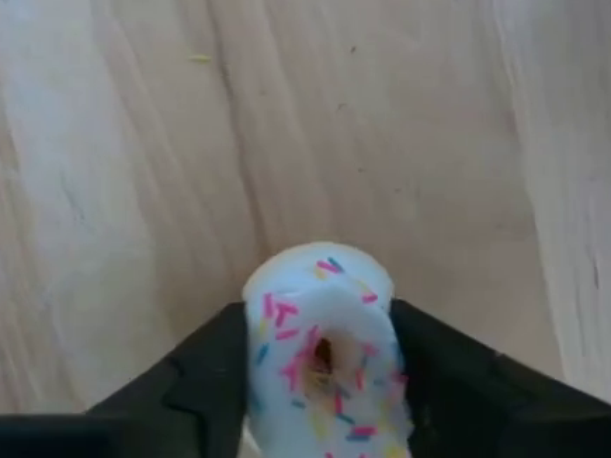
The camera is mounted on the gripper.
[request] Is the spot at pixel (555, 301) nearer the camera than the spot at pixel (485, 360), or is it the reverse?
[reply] The spot at pixel (485, 360).
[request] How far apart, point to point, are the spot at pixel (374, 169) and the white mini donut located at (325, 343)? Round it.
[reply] The distance is about 0.04 m.
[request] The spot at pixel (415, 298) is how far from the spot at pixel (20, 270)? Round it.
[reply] Just about 0.09 m.
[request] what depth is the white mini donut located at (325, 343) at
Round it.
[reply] 0.09 m or so.
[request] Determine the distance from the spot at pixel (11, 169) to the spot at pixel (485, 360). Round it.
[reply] Close to 0.10 m.
